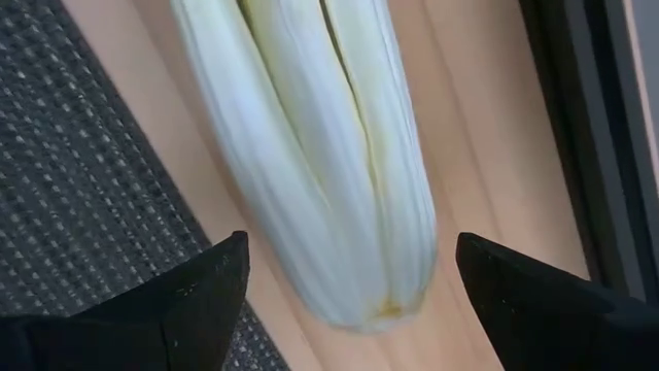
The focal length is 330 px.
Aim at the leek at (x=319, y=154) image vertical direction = up
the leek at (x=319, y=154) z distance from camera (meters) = 0.10
